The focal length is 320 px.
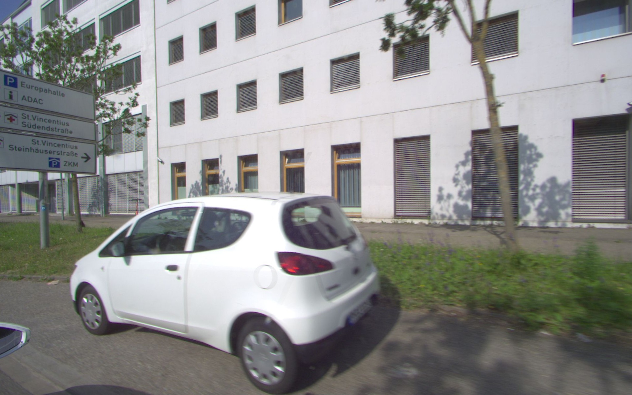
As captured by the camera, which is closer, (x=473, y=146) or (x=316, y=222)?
(x=316, y=222)

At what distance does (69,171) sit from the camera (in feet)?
32.4

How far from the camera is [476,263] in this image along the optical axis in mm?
4903

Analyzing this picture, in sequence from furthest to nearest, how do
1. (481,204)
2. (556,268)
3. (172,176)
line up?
(172,176) > (481,204) > (556,268)

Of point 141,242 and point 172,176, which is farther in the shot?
point 172,176

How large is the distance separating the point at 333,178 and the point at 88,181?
21.3 m

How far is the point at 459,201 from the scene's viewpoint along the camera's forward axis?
11.1 meters

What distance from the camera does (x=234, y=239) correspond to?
2.60m

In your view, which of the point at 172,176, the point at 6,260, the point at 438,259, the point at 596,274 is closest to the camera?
the point at 596,274

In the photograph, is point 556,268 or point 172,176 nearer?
point 556,268

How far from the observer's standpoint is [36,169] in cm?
916

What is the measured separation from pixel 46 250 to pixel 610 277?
11748mm

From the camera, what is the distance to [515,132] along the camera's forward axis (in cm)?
1078

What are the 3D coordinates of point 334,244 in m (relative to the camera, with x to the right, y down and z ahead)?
(0.17, 0.36, 3.02)

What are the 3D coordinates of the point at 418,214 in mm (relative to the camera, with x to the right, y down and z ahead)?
(3801, 389, 12052)

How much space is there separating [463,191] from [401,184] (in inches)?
89.2

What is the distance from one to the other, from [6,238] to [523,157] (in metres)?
17.7

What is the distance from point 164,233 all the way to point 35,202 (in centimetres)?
4092

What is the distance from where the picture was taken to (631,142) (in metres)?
9.26

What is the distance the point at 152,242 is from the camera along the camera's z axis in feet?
11.3

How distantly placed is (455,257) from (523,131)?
23.3ft

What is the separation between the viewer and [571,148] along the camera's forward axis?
953cm

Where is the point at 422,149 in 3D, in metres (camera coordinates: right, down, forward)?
(4.04, -1.95, 12.26)
